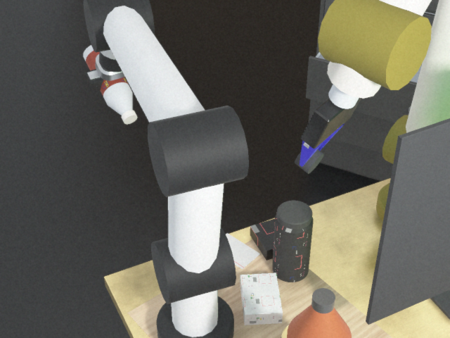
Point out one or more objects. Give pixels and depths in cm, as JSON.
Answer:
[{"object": "box", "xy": [261, 298], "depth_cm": 137.5}]

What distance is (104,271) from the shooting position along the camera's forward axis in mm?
2409

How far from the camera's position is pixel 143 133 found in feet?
9.687

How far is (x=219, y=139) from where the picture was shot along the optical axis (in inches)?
39.51

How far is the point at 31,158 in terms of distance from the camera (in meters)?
2.836

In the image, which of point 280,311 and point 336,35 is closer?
point 336,35

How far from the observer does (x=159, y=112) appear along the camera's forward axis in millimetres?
1092

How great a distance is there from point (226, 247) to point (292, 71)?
7.071 ft

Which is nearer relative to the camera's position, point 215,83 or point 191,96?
point 191,96

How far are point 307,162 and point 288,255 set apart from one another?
0.284m

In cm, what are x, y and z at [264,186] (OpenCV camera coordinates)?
(13.7, 6.0, 271.6)

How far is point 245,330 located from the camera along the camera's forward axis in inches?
53.47

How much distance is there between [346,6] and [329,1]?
1464 mm

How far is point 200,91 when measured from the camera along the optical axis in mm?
3171

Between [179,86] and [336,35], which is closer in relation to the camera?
[336,35]

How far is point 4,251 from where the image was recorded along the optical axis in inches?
97.44

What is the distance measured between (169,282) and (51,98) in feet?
6.872

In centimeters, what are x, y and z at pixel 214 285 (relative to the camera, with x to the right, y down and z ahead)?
(-1.7, 18.3, 121.9)
